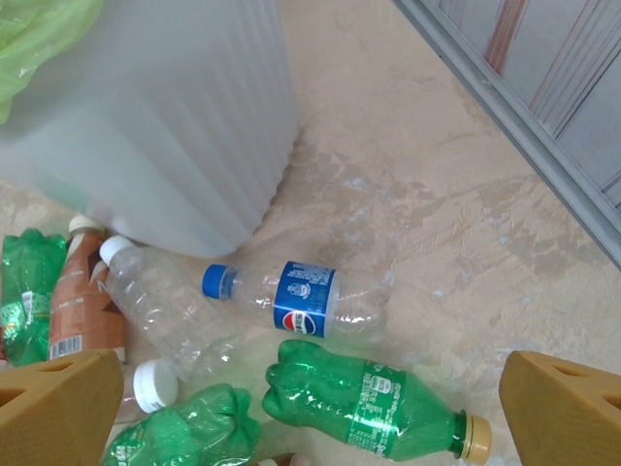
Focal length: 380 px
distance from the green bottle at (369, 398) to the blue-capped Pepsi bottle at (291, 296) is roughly 92 millimetres
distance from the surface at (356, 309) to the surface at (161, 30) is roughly 220 millimetres
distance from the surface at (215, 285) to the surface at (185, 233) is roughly 55 millimetres
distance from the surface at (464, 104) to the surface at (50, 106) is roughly 374 millimetres
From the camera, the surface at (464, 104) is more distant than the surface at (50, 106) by 256 millimetres.
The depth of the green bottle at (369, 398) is 260 millimetres.
